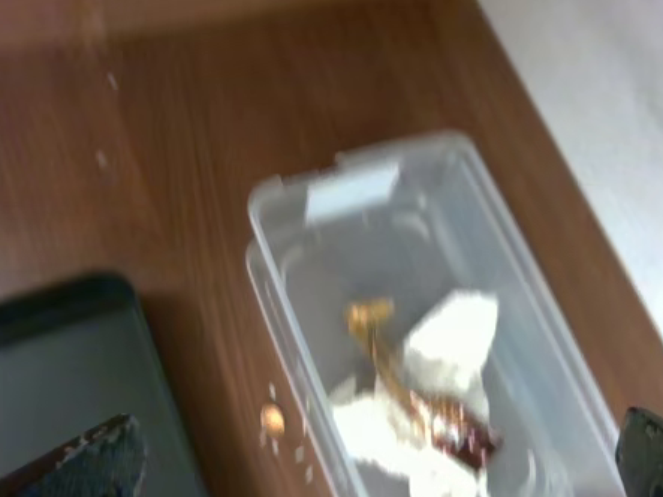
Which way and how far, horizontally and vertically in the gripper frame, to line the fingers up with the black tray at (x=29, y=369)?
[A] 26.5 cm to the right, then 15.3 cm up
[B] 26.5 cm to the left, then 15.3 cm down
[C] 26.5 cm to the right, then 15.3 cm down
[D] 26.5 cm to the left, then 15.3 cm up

B

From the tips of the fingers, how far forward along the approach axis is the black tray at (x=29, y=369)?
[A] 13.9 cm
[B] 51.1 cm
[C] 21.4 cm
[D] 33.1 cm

C

